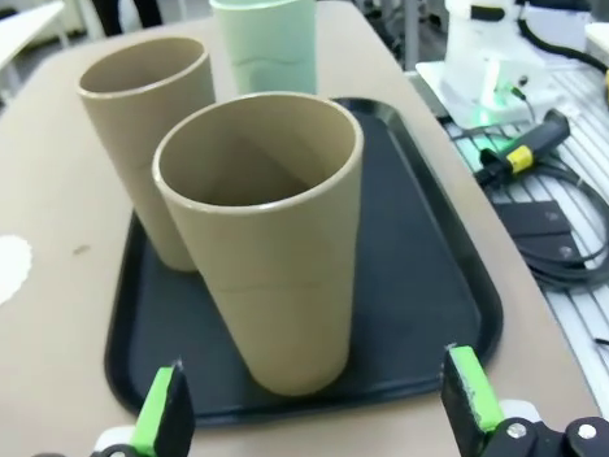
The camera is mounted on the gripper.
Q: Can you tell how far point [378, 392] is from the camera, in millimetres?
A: 270
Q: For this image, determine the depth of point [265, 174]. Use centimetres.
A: 24.2
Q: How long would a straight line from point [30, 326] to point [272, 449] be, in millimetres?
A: 217
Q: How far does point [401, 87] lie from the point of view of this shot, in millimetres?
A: 535
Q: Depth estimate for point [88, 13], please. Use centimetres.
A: 334.0
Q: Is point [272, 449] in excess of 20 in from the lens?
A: Nope
